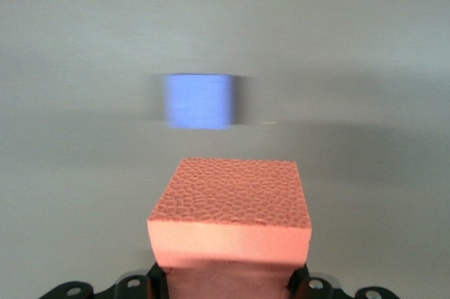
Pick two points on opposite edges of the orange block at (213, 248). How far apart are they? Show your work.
Physical span ≈ 5.8 cm
Edges: (153, 248), (307, 248)
Span in the image = 307 - 153 = 154 px
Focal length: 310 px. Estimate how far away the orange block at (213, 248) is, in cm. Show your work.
Depth = focal length * physical span / span in the image = 310 * 5.8 / 154 = 11.7 cm
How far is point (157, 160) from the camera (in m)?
0.417
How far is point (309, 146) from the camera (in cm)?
40.6
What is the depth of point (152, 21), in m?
0.369
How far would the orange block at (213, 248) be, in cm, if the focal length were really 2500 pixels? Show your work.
Depth = focal length * physical span / span in the image = 2500 * 5.8 / 154 = 94.2 cm
